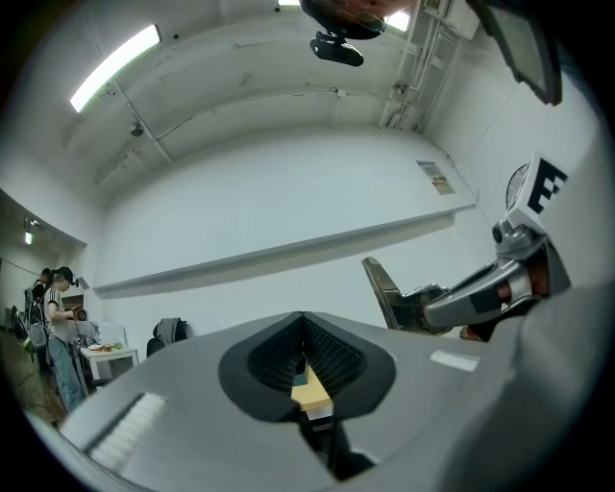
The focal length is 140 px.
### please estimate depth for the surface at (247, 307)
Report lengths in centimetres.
101.9 centimetres

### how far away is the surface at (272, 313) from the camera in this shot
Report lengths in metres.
1.009 metres

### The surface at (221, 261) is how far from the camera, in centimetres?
105.8 centimetres

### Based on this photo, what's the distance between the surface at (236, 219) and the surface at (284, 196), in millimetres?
452 millimetres

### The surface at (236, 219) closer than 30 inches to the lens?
No

